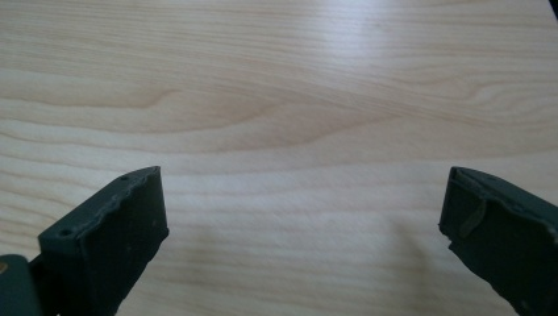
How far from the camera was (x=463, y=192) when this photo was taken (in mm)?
75

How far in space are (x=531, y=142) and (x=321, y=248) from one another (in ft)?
0.342

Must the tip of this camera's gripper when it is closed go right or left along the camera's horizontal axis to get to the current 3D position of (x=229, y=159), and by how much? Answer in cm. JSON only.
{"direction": "left", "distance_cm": 3.0}

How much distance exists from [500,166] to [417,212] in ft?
0.144

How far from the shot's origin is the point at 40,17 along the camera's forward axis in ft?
0.569

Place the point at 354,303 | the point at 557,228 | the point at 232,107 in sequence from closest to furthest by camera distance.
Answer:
the point at 557,228 < the point at 354,303 < the point at 232,107

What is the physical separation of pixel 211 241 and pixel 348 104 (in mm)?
87

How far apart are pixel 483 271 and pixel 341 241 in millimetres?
46

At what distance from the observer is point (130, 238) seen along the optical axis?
0.228ft

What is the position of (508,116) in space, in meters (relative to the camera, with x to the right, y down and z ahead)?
(0.106, -0.019, 0.131)

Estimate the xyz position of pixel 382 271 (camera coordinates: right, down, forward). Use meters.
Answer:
(0.037, 0.041, 0.102)

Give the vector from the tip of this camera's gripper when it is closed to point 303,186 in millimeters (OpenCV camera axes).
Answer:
(1, 5, 6)

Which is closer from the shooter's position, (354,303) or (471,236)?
(471,236)

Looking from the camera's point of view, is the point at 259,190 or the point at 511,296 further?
the point at 259,190

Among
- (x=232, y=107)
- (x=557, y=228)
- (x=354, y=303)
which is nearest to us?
(x=557, y=228)

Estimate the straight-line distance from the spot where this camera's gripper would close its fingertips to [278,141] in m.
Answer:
0.023

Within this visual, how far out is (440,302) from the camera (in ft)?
0.319

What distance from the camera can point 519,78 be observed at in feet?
0.463

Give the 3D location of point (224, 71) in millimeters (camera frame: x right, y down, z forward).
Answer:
(-28, -45, 148)

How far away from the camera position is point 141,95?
143mm

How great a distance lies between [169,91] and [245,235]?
0.083 m

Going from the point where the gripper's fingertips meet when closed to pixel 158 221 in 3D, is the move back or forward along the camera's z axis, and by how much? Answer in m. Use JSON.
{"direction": "back", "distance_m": 0.030}

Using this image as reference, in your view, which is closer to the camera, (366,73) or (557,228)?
(557,228)

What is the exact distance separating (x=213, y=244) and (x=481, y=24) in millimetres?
183

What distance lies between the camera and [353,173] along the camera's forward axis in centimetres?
12.0

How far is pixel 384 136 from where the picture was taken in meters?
0.128

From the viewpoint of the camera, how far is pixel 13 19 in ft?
0.568
